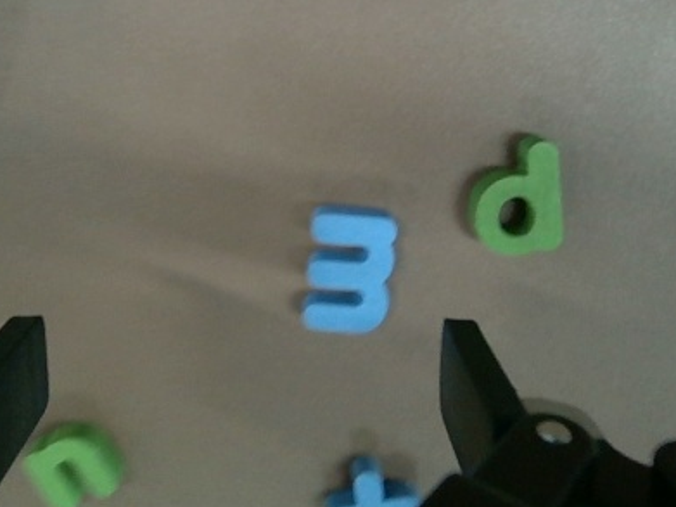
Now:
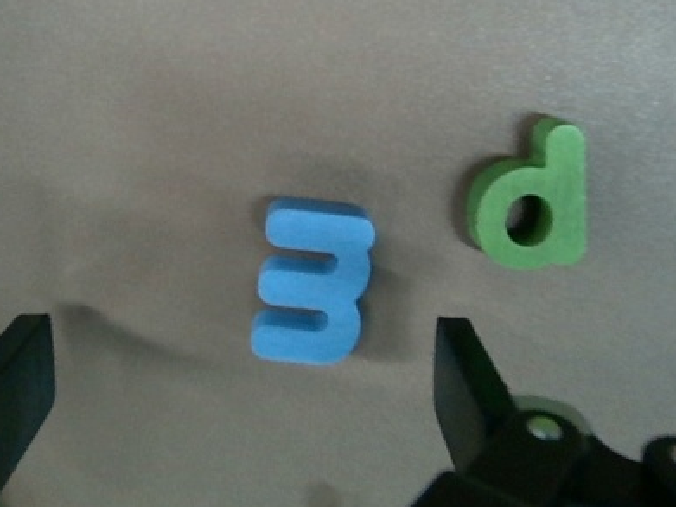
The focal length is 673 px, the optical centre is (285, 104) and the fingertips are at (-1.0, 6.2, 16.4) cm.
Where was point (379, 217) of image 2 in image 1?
[400, 216]
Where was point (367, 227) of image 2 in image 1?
[390, 226]
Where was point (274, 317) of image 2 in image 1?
[321, 297]
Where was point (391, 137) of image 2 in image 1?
[407, 155]
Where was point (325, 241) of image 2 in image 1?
[358, 238]
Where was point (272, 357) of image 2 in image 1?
[320, 328]
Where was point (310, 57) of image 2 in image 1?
[341, 94]
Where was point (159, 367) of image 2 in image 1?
[233, 334]
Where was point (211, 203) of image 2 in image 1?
[268, 208]
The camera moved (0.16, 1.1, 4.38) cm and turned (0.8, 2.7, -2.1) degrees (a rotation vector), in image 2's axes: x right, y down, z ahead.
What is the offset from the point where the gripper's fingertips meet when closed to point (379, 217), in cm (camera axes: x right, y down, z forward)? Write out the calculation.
Match in image 1: (400, 216)
Lens distortion: small
Corrected for the turn = (400, 216) rotated by (-0.8, -2.7, 2.1) degrees = (364, 228)
Parallax in x = 364 - 379 = -15 px
Pixels from centre = 364 - 285 = 79 px
Depth = (focal length × move right - pixels from centre × move ahead) / parallax = (673 × 0.16 - 79 × 4.38) / (-15) = (107.68 - 346.02) / (-15) = -238.34 / (-15) = 15.9 cm
Right of the camera = (x - centre x) × depth / focal length = (379 - 285) × 15.9 / 673 = 2.2 cm
Down from the camera = (y - centre y) × depth / focal length = (217 - 104) × 15.9 / 673 = 2.7 cm
From the fingertips = (right, down, depth) - fingertips = (2.2, 2.7, 15.9) - (-1.0, 6.2, 16.4) = (3.2, -3.5, -0.5) cm
If I closed now, would that point be between the fingertips? no
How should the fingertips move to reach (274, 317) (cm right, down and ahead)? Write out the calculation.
Match in image 1: (321, 297)
Lens distortion: small
Corrected for the turn = (321, 297) rotated by (-0.8, -2.7, 2.1) degrees = (282, 308)
Parallax in y = 308 - 317 = -9 px, too small to triangulate
Depth ≈ 15.5 cm
Right of the camera = (x - centre x) × depth / focal length = (274 - 285) × 15.5 / 673 = -0.3 cm
Down from the camera = (y - centre y) × depth / focal length = (317 - 104) × 15.5 / 673 = 4.9 cm
From the fingertips = (right, down, depth) - fingertips = (-0.3, 4.9, 15.5) - (-1.0, 6.2, 16.4) = (0.7, -1.3, -0.9) cm
If I closed now, would that point be between the fingertips? maybe
